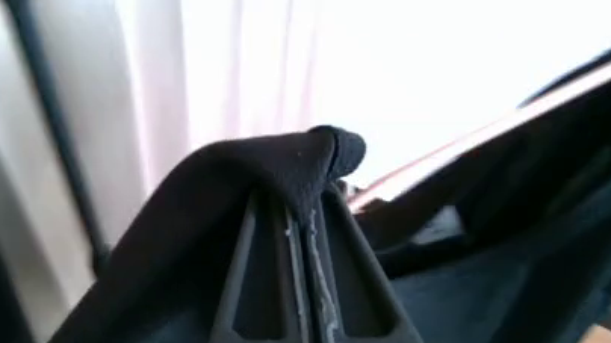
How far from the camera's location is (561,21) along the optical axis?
1.149 metres

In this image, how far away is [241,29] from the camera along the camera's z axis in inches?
35.30

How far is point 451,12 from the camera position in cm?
125.7

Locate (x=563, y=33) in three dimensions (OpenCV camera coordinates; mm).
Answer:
(562, -299, 1160)

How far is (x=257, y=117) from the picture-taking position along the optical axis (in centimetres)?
109.3

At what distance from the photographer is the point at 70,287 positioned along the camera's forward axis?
0.814m

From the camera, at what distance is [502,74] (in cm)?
128.0

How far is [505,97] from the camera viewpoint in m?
1.302

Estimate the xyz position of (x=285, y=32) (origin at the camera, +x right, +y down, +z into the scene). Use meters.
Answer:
(-0.044, -0.279, 1.016)

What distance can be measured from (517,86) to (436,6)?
11.02 inches

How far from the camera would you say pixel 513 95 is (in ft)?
4.233

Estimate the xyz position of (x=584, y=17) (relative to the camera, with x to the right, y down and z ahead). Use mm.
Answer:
(585, -323, 1122)

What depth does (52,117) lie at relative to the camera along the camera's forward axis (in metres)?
0.406
